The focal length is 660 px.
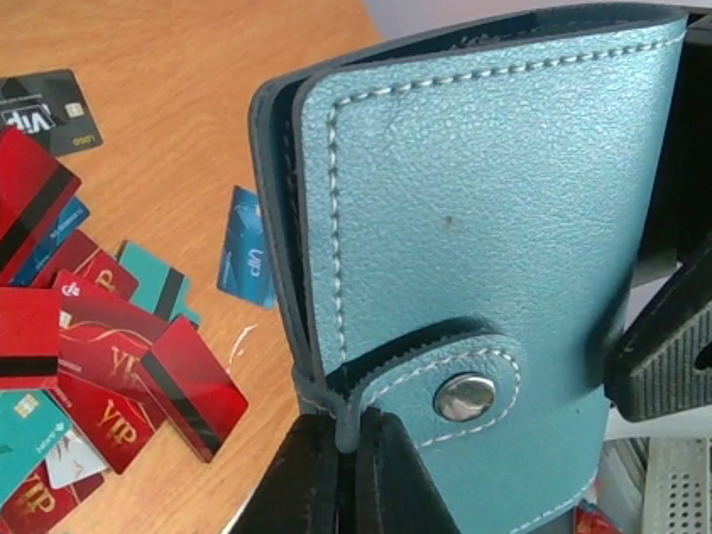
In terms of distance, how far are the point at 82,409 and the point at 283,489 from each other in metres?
0.341

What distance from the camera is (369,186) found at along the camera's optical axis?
0.087 meters

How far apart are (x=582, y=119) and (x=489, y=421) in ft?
0.177

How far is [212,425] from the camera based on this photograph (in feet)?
1.461

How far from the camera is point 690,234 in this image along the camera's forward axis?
175 millimetres

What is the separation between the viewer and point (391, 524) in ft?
0.215

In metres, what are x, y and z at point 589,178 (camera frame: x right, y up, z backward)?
(0.037, 0.014, -0.106)

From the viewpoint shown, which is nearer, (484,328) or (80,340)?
(484,328)

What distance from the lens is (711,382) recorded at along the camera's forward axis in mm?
125

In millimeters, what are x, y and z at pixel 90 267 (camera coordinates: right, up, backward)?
(-160, 0, -396)

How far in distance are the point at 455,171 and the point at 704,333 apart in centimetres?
5.8

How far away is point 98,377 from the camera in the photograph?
1.265ft

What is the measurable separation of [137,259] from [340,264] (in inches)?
14.25

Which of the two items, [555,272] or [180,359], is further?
[180,359]

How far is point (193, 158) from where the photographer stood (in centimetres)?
47.8

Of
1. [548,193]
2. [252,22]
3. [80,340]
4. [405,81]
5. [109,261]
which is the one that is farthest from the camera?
[252,22]

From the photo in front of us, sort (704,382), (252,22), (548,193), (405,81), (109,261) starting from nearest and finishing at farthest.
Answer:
(405,81) → (548,193) → (704,382) → (109,261) → (252,22)

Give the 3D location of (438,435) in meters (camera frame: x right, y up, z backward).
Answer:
(0.014, -0.028, -0.113)

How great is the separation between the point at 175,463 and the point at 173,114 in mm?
240

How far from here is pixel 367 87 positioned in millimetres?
81

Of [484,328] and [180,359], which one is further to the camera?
[180,359]

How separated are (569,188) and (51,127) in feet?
1.229

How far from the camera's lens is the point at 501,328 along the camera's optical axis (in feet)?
0.365
